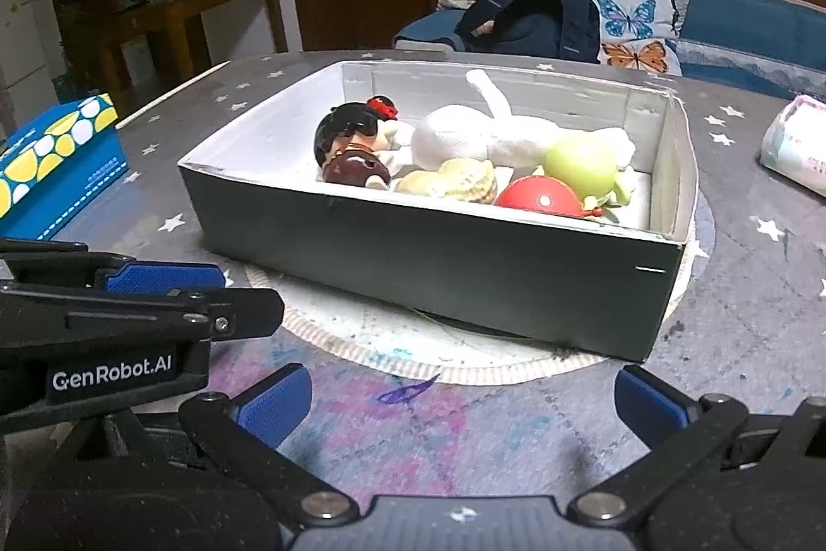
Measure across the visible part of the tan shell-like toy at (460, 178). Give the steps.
True size ≈ 5.2 cm
Endpoints: (409, 173), (496, 183)
Size in pixels = √((496 − 409)² + (183 − 173)²) = 88 px
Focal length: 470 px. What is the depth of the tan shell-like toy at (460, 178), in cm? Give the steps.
Depth = focal length × true size ÷ size in pixels = 470 × 5.2 ÷ 88 = 27.8 cm
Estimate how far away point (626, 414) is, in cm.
12.5
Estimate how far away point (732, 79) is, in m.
1.43
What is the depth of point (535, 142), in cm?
30.4
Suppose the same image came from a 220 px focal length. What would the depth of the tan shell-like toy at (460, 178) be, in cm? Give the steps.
Depth = focal length × true size ÷ size in pixels = 220 × 5.2 ÷ 88 = 13.0 cm
